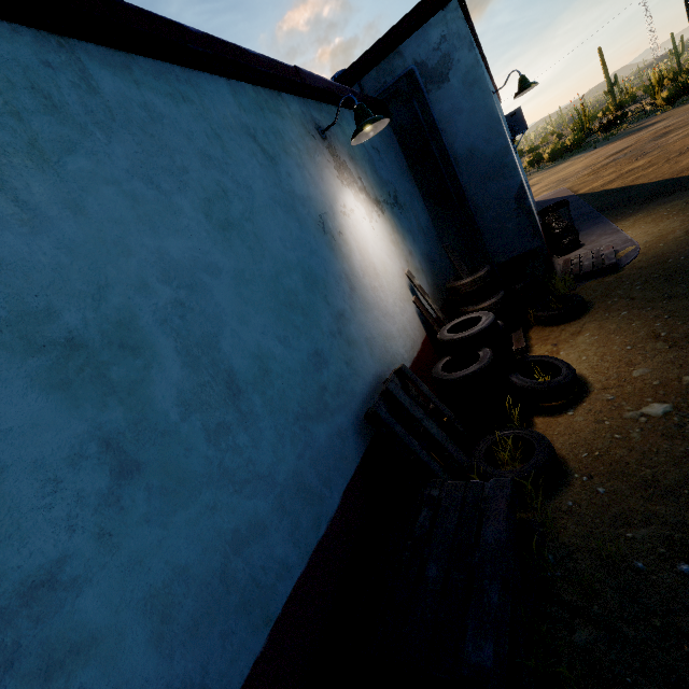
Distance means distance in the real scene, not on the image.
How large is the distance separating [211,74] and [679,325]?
501 centimetres

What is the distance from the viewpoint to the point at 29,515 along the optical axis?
122cm

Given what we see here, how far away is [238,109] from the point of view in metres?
2.82

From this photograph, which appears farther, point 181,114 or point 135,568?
point 181,114

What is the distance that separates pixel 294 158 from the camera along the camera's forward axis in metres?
3.30

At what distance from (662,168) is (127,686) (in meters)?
15.3

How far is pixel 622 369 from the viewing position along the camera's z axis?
11.3ft

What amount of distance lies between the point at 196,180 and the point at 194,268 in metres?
0.66

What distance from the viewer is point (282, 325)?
8.25ft

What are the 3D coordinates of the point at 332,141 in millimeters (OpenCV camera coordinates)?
(-147, -2402, 4078)

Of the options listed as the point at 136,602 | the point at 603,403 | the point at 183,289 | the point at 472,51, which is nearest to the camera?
the point at 136,602

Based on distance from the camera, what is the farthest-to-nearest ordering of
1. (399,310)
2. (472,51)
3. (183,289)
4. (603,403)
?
(472,51) > (399,310) > (603,403) > (183,289)

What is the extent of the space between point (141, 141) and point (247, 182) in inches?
30.6

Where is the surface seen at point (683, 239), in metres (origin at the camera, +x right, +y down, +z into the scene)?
(5.37, -1.67, 5.47)

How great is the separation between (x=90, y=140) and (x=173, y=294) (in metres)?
0.86

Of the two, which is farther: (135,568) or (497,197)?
(497,197)

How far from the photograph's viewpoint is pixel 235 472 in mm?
1890

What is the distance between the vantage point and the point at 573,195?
13484 millimetres

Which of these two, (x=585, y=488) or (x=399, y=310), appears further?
(x=399, y=310)

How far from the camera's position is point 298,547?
2082 millimetres

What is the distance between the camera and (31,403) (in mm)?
1305

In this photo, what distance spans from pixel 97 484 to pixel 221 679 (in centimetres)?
105

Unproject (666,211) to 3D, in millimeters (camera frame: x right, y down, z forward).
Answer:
(6511, -2685, 6957)
